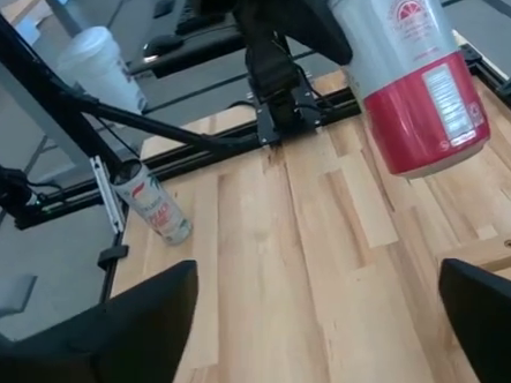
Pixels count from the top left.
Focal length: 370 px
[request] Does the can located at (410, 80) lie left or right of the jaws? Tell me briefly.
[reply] To center on the can located at (410, 80), the arm must translate right.
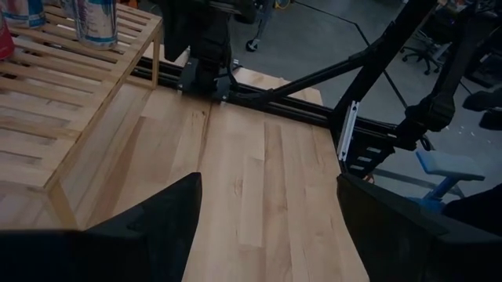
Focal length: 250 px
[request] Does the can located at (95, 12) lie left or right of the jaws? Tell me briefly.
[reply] To center on the can located at (95, 12), the arm must translate left.
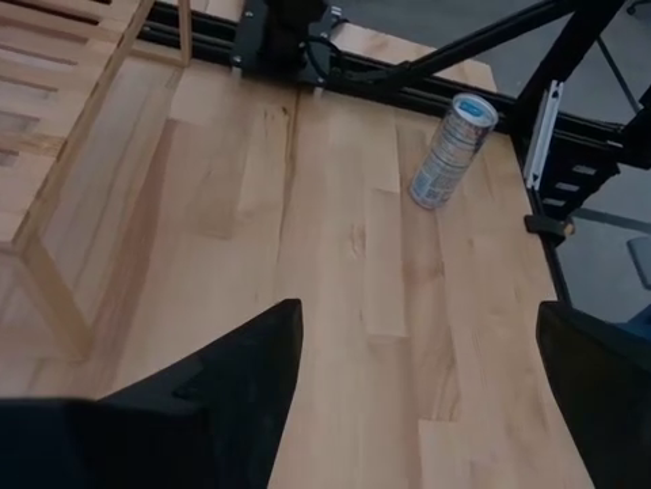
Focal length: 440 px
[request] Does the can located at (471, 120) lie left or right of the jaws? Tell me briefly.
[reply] To center on the can located at (471, 120), the arm must translate right.
